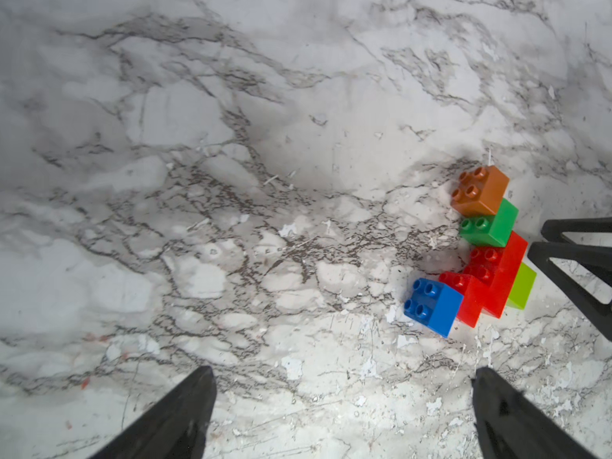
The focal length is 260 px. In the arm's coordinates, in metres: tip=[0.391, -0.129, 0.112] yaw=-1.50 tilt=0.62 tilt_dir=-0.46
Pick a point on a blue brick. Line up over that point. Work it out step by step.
Blue brick: pixel (431, 307)
Where the gripper would land: (295, 312)
Gap right in the picture ≈ 0.092 m
Gap up in the picture ≈ 0.002 m
Picture right, in the arm's axes = (cos(yaw), sin(yaw)) = (cos(-1.50), sin(-1.50)) = (0.071, -0.997)
Picture up, in the arm's axes = (-sin(yaw), cos(yaw)) = (0.997, 0.071)
Move = gap right × picture right + gap up × picture up = 0.092 × (0.071, -0.997) + 0.002 × (0.997, 0.071) = (0.009, -0.092) m
Target = tip + move = (0.391, -0.129) + (0.009, -0.092) = (0.400, -0.221) m
Distance to move = √(0.009² + (-0.092)²) = 0.092 m
Already lined up (within 0.02 m)? 0.092 ≥ 0.02, so no
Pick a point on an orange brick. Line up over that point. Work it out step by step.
Orange brick: pixel (478, 194)
Where the gripper would land: (295, 312)
Gap right in the picture ≈ 0.133 m
Gap up in the picture ≈ 0.080 m
Picture right, in the arm's axes = (cos(yaw), sin(yaw)) = (cos(-1.50), sin(-1.50)) = (0.071, -0.997)
Picture up, in the arm's axes = (-sin(yaw), cos(yaw)) = (0.997, 0.071)
Move = gap right × picture right + gap up × picture up = 0.133 × (0.071, -0.997) + 0.080 × (0.997, 0.071) = (0.089, -0.127) m
Target = tip + move = (0.391, -0.129) + (0.089, -0.127) = (0.480, -0.256) m
Distance to move = √(0.089² + (-0.127)²) = 0.155 m
Already lined up (within 0.02 m)? 0.155 ≥ 0.02, so no
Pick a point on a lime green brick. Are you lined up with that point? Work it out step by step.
Lime green brick: pixel (525, 276)
Where the gripper would land: (295, 312)
Gap right in the picture ≈ 0.177 m
Gap up in the picture ≈ 0.020 m
Picture right, in the arm's axes = (cos(yaw), sin(yaw)) = (cos(-1.50), sin(-1.50)) = (0.071, -0.997)
Picture up, in the arm's axes = (-sin(yaw), cos(yaw)) = (0.997, 0.071)
Move = gap right × picture right + gap up × picture up = 0.177 × (0.071, -0.997) + 0.020 × (0.997, 0.071) = (0.033, -0.175) m
Target = tip + move = (0.391, -0.129) + (0.033, -0.175) = (0.424, -0.304) m
Distance to move = √(0.033² + (-0.175)²) = 0.178 m
Lined up (within 0.02 m)? 0.178 ≥ 0.02, so no
